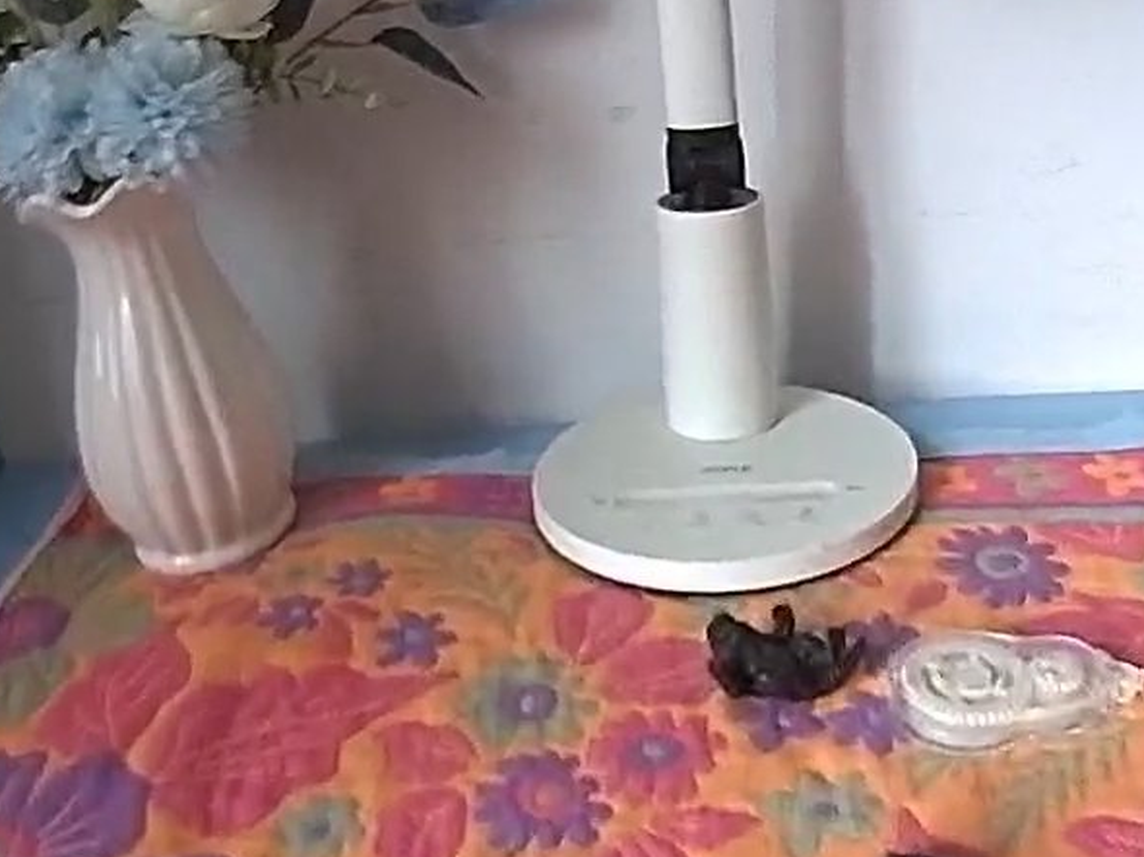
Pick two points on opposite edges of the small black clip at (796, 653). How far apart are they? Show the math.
True span ≈ 5.3 cm
Opposite edges: (706, 653), (871, 653)
Span in pixels = 871 − 706 = 165 px
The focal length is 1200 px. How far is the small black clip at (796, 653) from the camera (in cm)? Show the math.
Depth = focal length × true span ÷ span in pixels = 1200 × 5.3 ÷ 165 = 38.5 cm
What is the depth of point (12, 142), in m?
0.377
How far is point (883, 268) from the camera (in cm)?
56.2
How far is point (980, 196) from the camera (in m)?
0.542
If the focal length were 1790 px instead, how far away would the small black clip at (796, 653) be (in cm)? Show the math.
Depth = focal length × true span ÷ span in pixels = 1790 × 5.3 ÷ 165 = 57.5 cm
